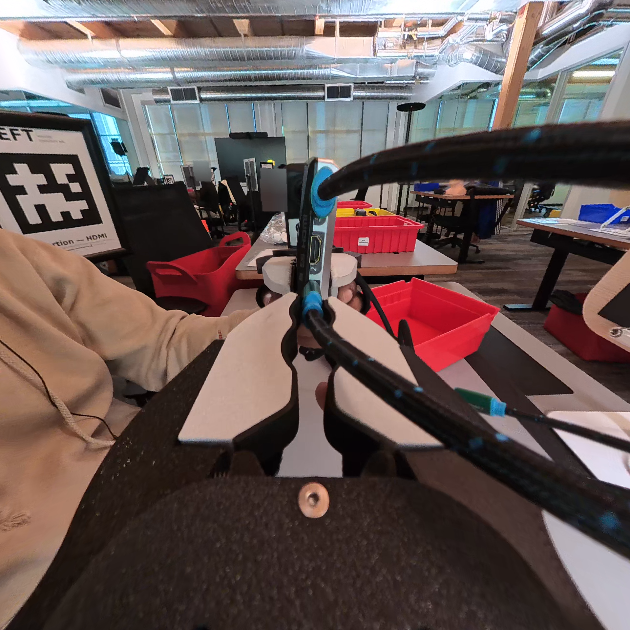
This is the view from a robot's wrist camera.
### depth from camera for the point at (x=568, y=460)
Roughly 35 cm

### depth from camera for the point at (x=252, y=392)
Roughly 8 cm

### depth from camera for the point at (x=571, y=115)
Roughly 436 cm

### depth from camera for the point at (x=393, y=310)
Roughly 66 cm

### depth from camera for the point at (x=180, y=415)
Roughly 7 cm

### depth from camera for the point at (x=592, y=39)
Roughly 363 cm

